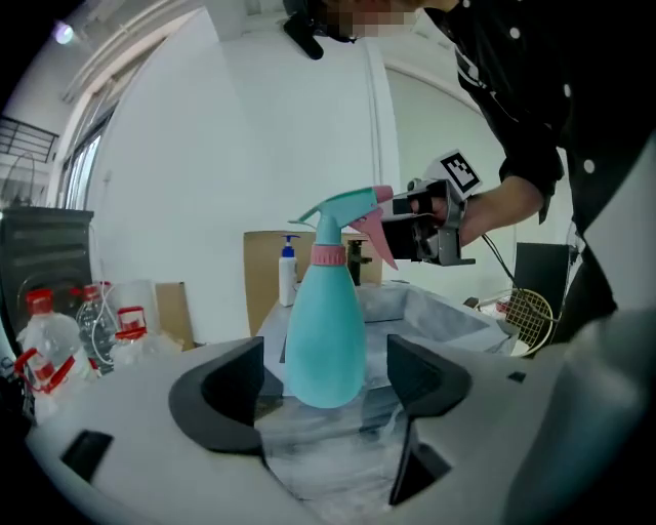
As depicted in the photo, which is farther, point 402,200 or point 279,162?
point 279,162

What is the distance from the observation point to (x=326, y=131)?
616 millimetres

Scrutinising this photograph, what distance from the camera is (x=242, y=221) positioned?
61.5cm

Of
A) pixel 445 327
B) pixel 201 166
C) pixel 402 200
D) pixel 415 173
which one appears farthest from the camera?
pixel 415 173

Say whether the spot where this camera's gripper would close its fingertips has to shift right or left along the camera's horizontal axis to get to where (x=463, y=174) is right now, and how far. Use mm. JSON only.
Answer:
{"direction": "right", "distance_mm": 166}

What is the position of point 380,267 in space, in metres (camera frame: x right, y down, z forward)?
(0.233, 0.030, 0.694)

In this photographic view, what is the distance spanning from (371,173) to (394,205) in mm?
618

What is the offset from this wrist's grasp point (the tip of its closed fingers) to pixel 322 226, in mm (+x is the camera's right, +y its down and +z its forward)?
(-15, -82, 16)

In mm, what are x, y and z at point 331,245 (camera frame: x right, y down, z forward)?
(1, -12, 124)

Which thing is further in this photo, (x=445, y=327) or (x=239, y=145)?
(x=239, y=145)

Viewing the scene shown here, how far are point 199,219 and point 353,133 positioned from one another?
84.6cm

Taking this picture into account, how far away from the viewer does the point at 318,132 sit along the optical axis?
612 millimetres

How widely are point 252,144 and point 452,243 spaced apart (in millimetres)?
841

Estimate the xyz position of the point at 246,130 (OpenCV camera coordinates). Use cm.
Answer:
(-40.3, -62.6, 55.9)

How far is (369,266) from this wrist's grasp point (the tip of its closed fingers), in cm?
59.9

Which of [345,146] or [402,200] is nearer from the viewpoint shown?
[402,200]

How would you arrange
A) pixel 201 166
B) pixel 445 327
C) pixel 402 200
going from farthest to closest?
pixel 201 166, pixel 445 327, pixel 402 200

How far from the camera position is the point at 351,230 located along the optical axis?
0.677m

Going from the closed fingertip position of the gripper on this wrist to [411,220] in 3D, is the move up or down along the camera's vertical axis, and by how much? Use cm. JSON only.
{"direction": "up", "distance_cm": 11.5}

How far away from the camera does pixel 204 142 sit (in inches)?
20.89

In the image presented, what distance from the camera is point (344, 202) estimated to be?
12.4cm

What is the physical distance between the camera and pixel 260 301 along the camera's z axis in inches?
25.67

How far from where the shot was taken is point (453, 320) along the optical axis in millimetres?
341

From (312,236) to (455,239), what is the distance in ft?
1.749

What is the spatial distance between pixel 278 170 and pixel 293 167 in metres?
0.070

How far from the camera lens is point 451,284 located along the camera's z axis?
1067 millimetres

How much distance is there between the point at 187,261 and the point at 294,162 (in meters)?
0.698
